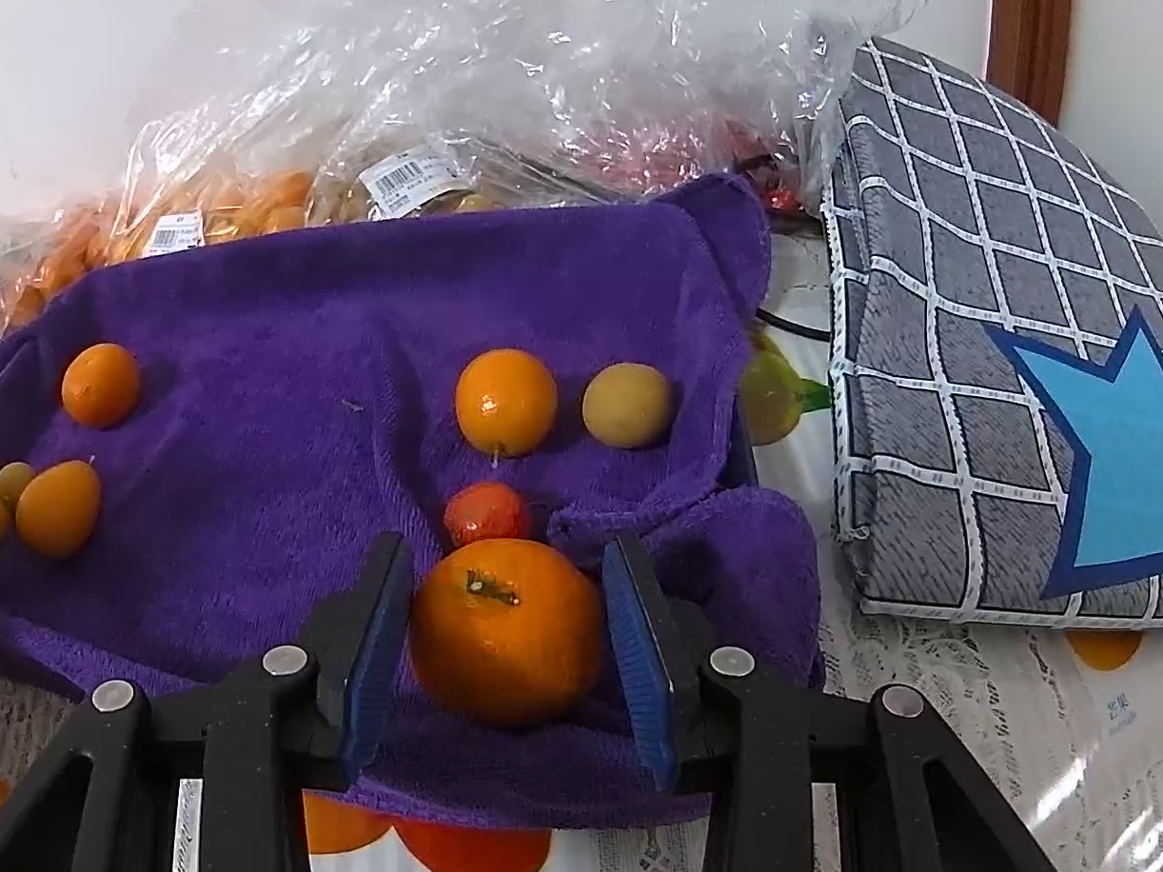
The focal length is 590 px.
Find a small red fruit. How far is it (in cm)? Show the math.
Position in the image: (488, 510)
Endpoints: (444, 518), (526, 506)
Size in the image = sqrt((526 - 444)^2 + (518 - 506)^2) = 83 px
Real size: about 2.2 cm
Distance = focal length * real size / size in the image = 590 * 2.2 / 83 = 15.6 cm
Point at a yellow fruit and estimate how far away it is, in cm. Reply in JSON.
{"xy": [60, 502], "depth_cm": 16.6}
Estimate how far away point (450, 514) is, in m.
0.15
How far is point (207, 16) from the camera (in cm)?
27.7
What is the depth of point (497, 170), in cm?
26.5
